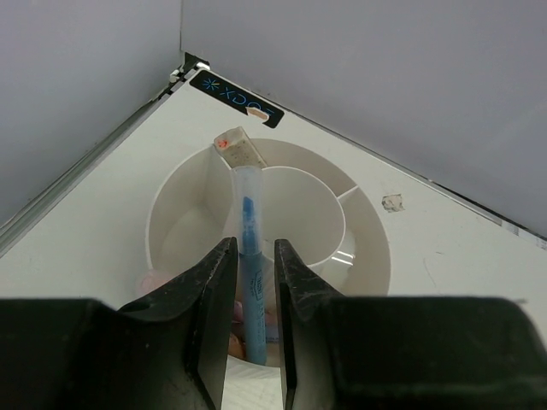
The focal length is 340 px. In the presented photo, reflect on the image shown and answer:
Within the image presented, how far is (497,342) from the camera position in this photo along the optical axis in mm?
32

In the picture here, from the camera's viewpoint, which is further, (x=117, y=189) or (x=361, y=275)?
(x=117, y=189)

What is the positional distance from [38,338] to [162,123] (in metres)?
0.332

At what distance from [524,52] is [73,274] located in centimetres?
41.3

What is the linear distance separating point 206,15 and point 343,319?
16.17 inches

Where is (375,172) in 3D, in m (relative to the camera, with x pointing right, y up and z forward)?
(0.123, 0.041, 0.380)

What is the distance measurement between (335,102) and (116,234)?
27.9 cm

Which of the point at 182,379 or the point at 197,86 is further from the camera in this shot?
the point at 197,86

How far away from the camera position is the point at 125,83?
0.349 metres

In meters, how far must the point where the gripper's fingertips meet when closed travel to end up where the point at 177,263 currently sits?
0.129

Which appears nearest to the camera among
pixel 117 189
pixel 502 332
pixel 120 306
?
pixel 502 332

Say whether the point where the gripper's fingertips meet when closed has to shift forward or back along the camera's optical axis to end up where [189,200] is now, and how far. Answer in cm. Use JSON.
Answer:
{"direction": "forward", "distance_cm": 10.1}

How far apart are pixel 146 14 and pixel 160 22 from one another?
29 mm

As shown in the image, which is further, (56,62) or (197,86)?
(197,86)

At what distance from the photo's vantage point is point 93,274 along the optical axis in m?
0.248

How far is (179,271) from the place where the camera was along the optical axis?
257 millimetres

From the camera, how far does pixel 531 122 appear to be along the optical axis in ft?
1.089

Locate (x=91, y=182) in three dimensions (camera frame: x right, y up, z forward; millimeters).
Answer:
(-150, 22, 286)

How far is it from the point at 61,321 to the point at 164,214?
0.179 metres

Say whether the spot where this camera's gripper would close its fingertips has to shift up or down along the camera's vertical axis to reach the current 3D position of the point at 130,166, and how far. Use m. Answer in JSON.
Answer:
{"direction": "up", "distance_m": 0.055}

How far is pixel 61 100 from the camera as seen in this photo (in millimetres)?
281

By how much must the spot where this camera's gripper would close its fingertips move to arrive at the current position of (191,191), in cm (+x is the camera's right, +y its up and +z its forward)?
(-4.9, 2.8, 9.0)

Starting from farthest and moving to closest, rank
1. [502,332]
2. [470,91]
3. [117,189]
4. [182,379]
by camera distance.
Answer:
[470,91]
[117,189]
[182,379]
[502,332]

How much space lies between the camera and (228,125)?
14.14 inches

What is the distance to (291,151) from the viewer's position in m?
0.239

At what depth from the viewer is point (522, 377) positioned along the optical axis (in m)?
0.030

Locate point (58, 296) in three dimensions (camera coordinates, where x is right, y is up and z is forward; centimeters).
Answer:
(-14.7, -6.3, 23.5)
